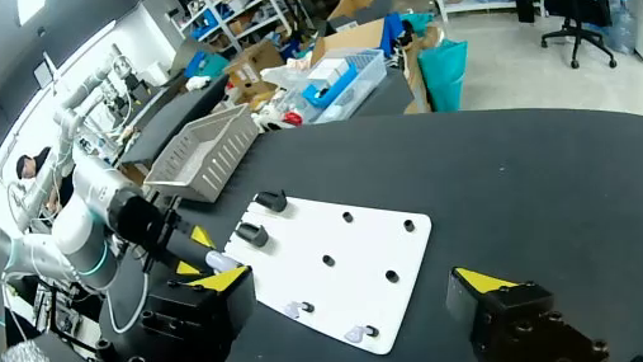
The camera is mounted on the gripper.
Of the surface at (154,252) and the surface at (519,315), the surface at (519,315) is higher.
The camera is 27 centimetres above the tabletop.
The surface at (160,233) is 10 centimetres above the tabletop.
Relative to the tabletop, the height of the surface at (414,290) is 0 centimetres.
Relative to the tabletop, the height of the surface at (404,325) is 0 centimetres.
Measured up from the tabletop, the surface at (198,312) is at 22 centimetres.
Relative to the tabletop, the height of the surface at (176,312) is 22 centimetres.
